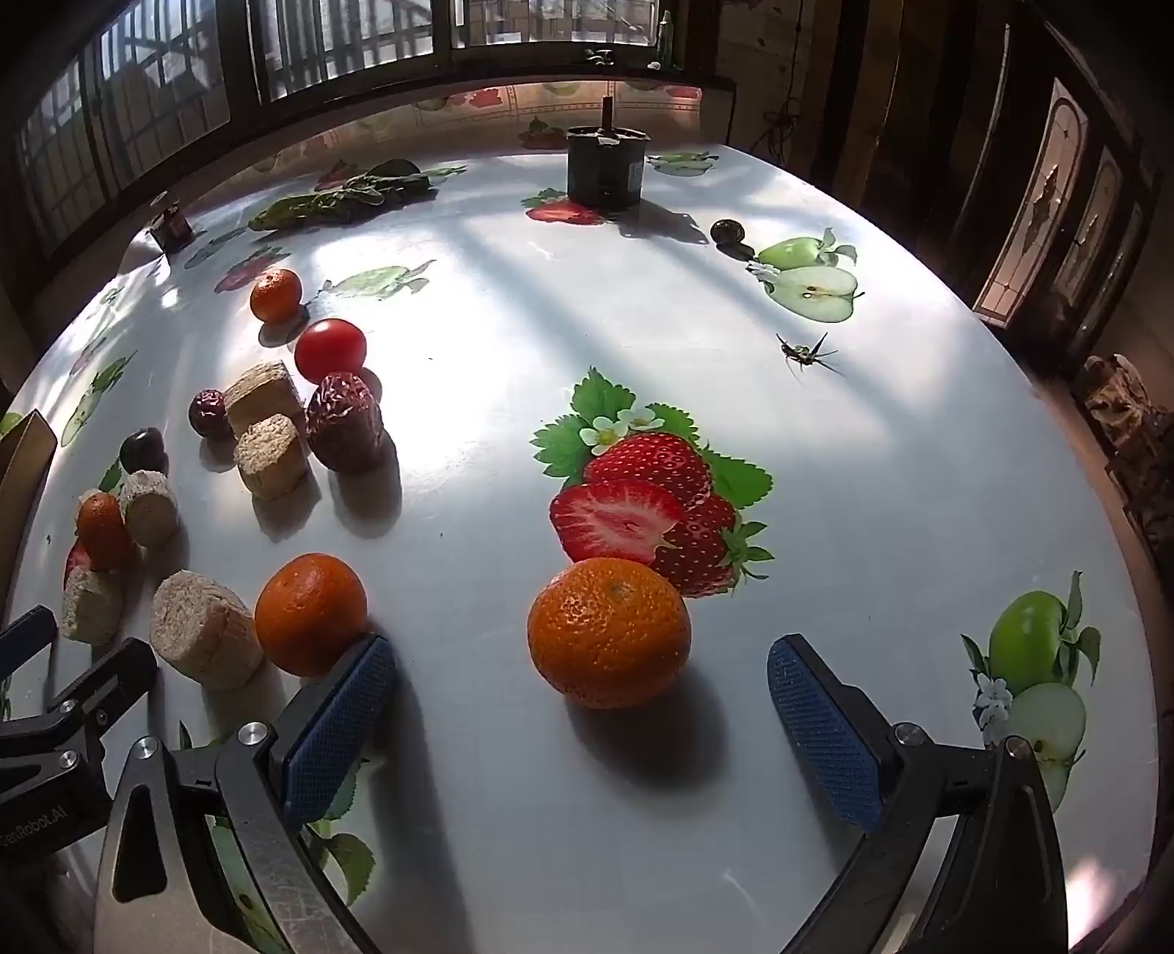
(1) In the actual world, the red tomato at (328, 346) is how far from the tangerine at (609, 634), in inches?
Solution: 6.1 inches
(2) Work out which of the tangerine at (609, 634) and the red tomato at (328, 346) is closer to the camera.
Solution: The tangerine
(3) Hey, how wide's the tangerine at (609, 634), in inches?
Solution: 1.4 inches
